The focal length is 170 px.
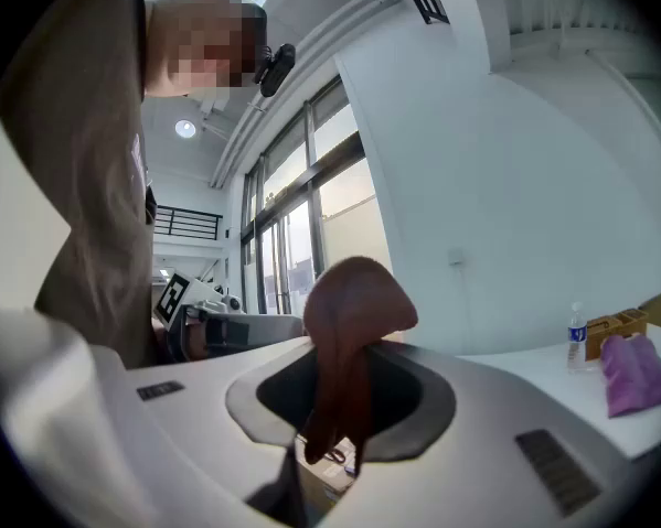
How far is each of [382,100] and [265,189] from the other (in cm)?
273.2

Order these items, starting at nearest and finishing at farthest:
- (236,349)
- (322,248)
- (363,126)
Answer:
(236,349), (363,126), (322,248)

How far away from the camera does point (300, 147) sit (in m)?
2.34

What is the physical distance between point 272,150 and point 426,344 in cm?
423.9

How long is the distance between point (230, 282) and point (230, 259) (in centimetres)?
50.7

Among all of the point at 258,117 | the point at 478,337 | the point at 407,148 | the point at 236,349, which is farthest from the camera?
the point at 258,117

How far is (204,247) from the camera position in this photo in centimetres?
365.2

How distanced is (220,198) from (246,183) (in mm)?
996

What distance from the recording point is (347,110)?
173.6 centimetres

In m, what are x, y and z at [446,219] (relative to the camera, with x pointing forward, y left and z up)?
(0.768, -0.626, 0.234)

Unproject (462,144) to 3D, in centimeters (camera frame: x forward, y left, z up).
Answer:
(66.0, -76.1, 68.0)

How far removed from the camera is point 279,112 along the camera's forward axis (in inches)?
97.68

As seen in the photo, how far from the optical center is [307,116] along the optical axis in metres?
2.21

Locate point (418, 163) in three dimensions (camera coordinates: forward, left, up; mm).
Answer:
(860, -551, 627)

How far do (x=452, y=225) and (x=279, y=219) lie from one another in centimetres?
232.7

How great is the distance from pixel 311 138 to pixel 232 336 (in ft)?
9.12

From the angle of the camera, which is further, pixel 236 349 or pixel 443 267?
pixel 443 267

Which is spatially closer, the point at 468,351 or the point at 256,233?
the point at 468,351

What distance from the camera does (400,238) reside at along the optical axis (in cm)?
95.0

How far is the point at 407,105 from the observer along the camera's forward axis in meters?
0.87

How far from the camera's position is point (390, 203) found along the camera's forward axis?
1003 mm

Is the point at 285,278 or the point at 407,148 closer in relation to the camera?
the point at 407,148

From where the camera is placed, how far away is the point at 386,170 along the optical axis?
1.02 meters
